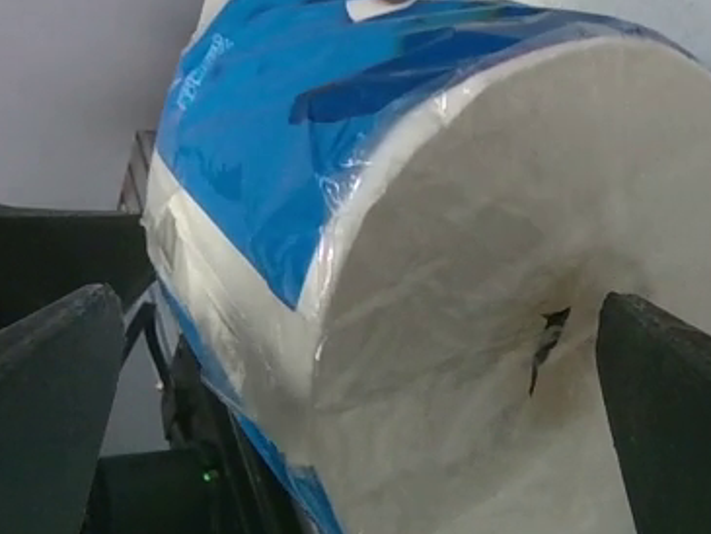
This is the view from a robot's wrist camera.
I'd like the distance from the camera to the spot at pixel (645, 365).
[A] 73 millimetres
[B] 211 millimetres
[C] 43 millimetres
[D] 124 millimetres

D

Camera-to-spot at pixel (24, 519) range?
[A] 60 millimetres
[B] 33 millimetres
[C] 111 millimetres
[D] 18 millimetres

C

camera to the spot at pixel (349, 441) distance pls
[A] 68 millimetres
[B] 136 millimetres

B

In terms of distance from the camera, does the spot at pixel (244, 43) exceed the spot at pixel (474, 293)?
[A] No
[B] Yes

B

